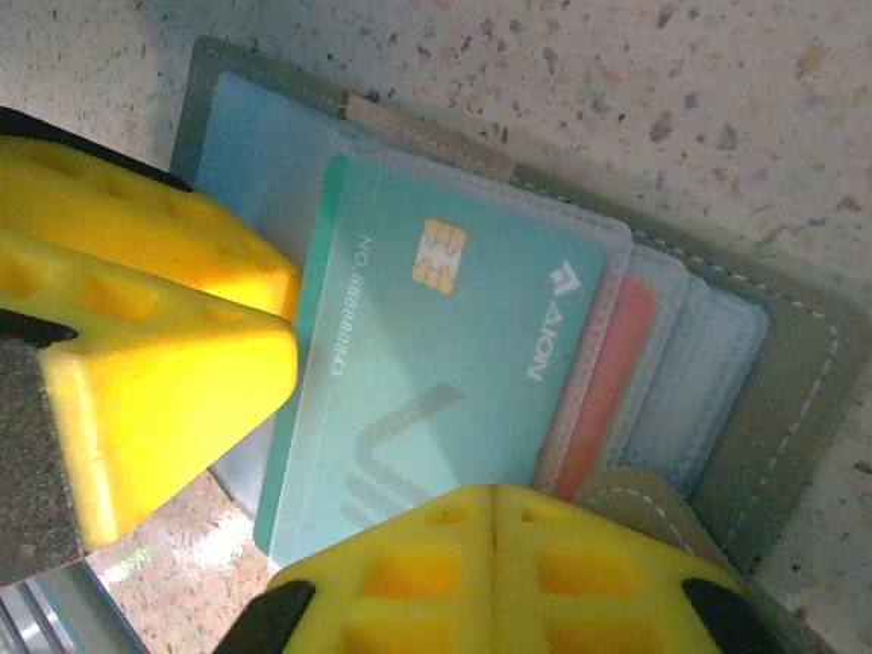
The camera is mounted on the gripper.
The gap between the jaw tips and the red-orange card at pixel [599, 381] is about 3 cm.
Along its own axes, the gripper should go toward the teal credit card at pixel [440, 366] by 1 cm to the left and 2 cm up.
